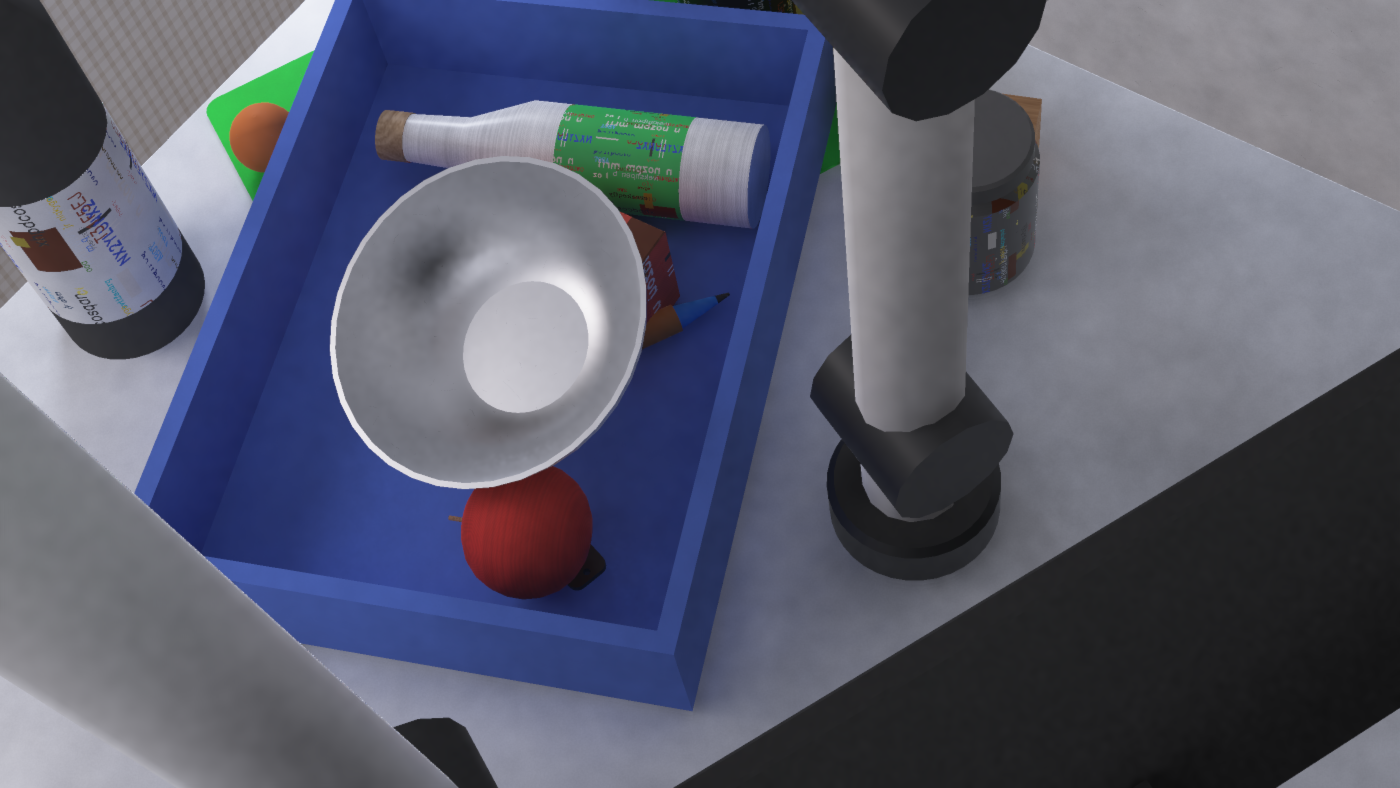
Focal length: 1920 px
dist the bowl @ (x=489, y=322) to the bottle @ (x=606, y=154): 5.1 inches
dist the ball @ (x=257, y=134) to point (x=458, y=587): 12.7 inches
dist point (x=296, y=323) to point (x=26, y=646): 26.2 inches
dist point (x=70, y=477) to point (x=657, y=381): 24.9 inches
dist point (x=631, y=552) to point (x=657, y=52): 12.4 inches
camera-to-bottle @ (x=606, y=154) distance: 43.1 inches
